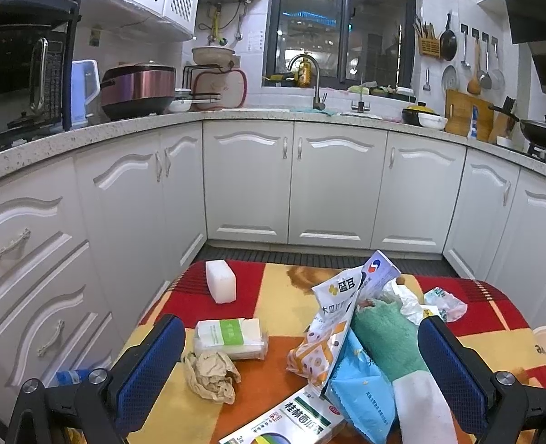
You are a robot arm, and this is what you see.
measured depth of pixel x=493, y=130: 127.9 centimeters
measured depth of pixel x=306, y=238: 148.8 centimeters
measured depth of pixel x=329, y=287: 29.4 centimeters
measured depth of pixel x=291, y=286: 41.5 centimeters
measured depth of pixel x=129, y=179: 74.9 centimeters
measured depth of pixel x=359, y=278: 26.2 centimeters
